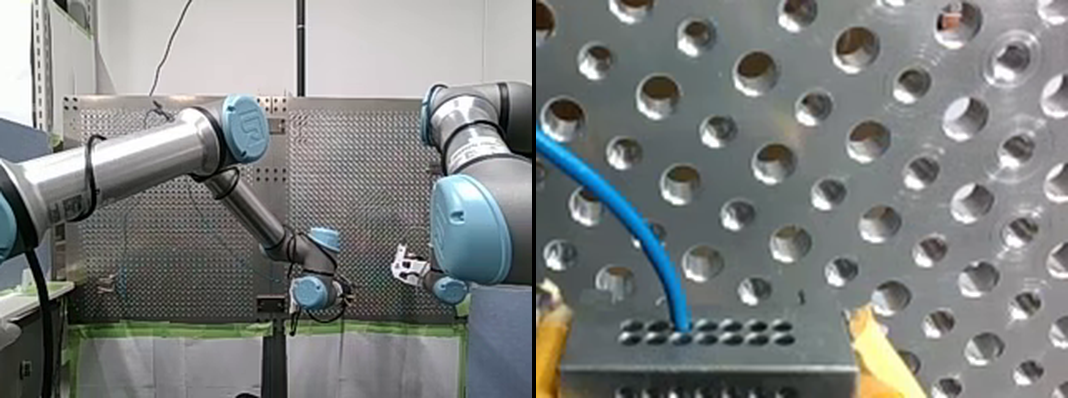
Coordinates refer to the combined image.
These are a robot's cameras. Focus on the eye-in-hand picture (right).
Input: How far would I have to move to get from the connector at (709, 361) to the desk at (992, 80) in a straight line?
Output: 9.4 cm.
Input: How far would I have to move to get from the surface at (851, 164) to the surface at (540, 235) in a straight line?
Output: 6.9 cm.
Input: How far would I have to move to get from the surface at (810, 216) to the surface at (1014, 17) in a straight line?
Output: 5.7 cm.
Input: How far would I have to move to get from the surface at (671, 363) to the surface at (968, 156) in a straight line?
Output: 9.4 cm.
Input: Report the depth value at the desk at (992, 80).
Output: 17.5 cm.
